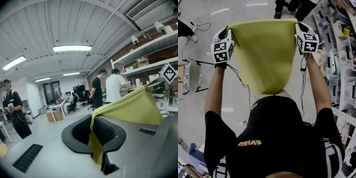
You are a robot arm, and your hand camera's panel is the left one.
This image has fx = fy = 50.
- I'd like the distance from the camera to pixel [70, 84]. Report lengths in cm. Digits only.
= 454
- distance camera pixel [92, 55]
Report lengths in cm. Digits only.
= 233
- Would you say pixel [76, 51] lies more than 100 centimetres from where the camera is? (Y/N)
= Y
- Tell me: pixel [83, 48] or pixel [101, 62], which is nearer the camera?
= pixel [83, 48]
- What's the camera's distance to pixel [83, 88]? Report lengths in cm. Digits only.
= 470
- I want to know how far pixel [101, 51] is from the camera. Report lengths in cm. Digits only.
= 215
